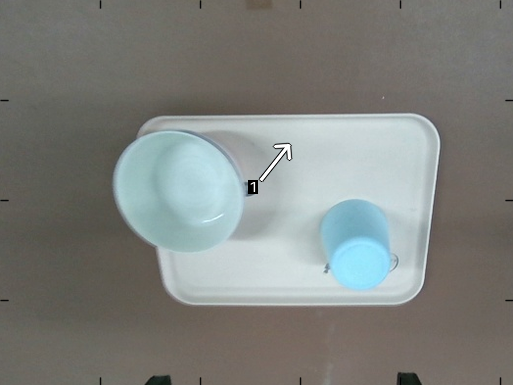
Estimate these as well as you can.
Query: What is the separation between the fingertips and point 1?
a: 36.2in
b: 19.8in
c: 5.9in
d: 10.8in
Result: d: 10.8in
